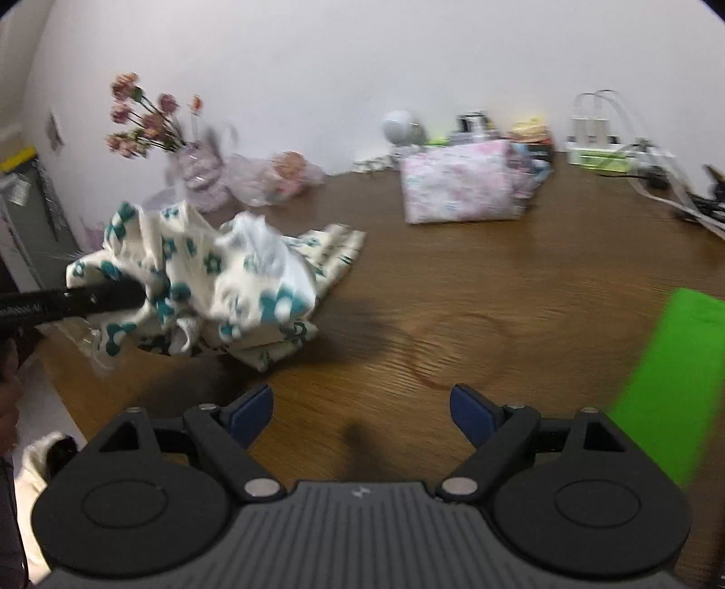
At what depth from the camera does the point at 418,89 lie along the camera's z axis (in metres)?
0.632

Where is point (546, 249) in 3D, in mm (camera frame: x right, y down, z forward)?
(207, -61, 335)

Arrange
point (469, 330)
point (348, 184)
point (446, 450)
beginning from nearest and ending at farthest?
point (446, 450) < point (469, 330) < point (348, 184)

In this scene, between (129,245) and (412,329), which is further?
(412,329)

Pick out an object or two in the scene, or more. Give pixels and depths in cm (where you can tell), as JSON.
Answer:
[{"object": "folded pink floral cloth", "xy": [462, 186], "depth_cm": 39.9}, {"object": "green box", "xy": [670, 385]}]

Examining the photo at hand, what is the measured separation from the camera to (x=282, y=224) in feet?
2.123

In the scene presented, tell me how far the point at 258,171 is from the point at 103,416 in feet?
2.123

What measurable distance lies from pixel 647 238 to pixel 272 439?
0.451m

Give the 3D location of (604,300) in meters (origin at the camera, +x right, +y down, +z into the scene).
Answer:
(0.219, -0.003, 0.249)

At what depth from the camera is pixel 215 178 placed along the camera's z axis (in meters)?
0.984

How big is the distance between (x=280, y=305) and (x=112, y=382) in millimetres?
345

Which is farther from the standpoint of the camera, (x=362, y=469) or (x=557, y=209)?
(x=557, y=209)

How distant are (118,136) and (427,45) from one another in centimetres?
105.5

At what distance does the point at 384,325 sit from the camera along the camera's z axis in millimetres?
314

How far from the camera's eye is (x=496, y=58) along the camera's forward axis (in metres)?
0.513

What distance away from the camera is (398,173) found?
28.13 inches

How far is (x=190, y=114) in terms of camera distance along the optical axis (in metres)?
0.893

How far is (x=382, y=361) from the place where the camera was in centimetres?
27.8
